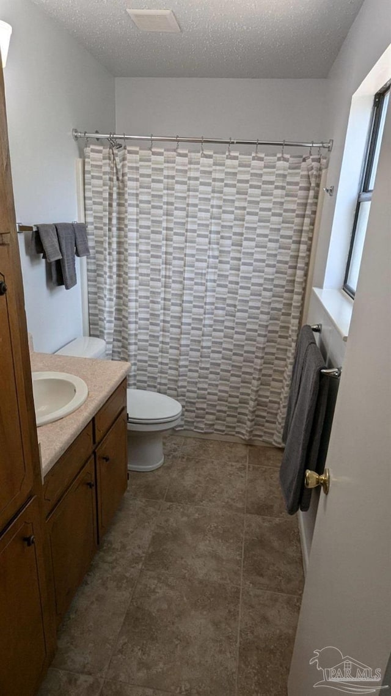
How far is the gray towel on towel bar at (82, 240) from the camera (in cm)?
239.6
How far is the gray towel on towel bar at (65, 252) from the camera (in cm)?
223.6
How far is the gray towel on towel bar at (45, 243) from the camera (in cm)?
203.5
